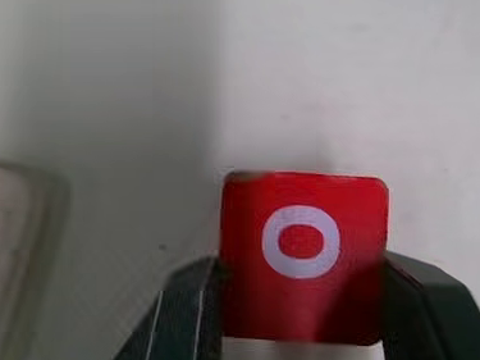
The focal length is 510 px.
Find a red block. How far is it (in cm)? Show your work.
Location: (304, 236)
Endpoints: (298, 340), (306, 173)
Span in pixels = √((306 - 298)² + (340 - 173)²) = 167 px
Actual span ≈ 3.1 cm
Distance from the camera = focal length × actual span / span in pixels = 510 × 3.1 / 167 = 9.5 cm
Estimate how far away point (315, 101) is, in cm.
14.4
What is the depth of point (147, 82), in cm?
14.5
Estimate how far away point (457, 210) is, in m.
0.136
